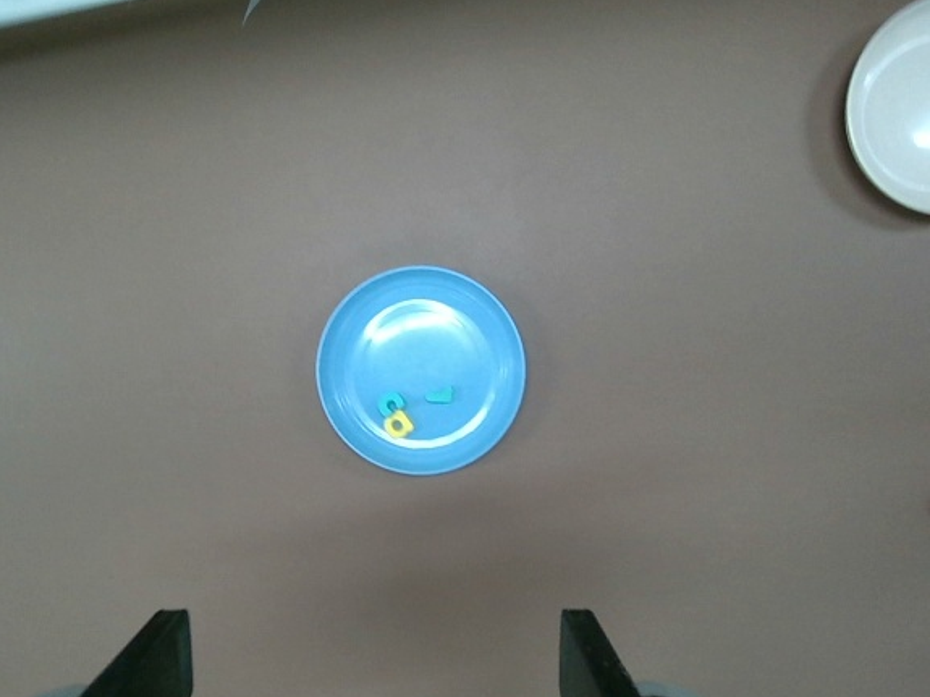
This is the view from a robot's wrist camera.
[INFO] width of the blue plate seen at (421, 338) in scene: 20 centimeters
